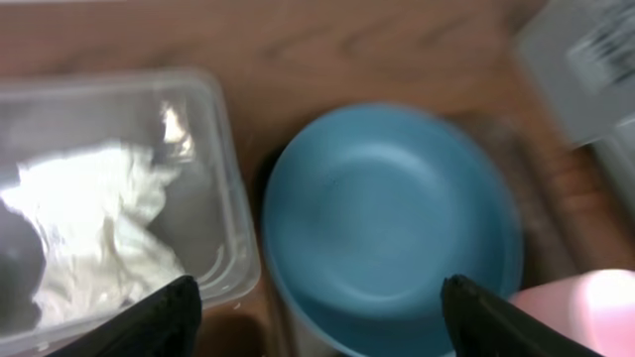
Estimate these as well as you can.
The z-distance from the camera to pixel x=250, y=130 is 309 mm.
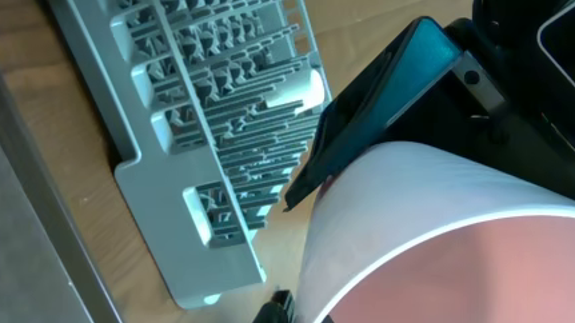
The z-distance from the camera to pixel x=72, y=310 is 316 mm.
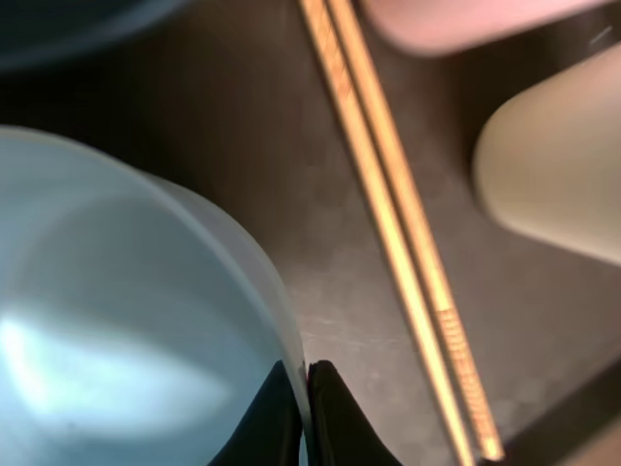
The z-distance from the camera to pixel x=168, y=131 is 143 mm.
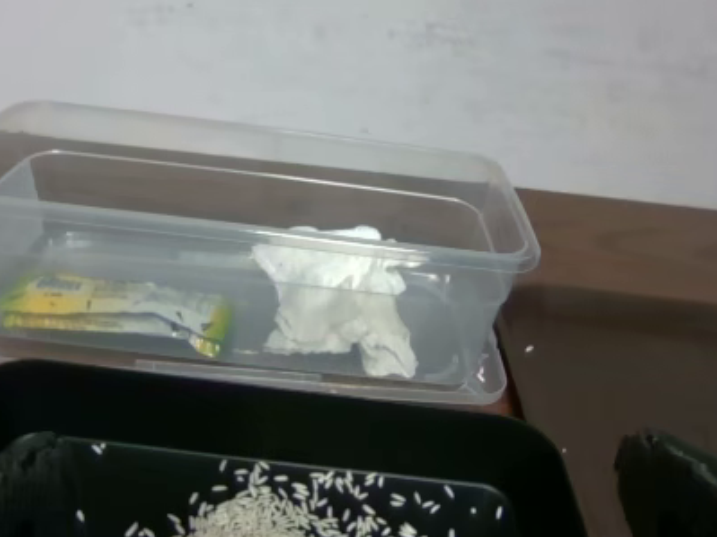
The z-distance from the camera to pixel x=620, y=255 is 524 mm.
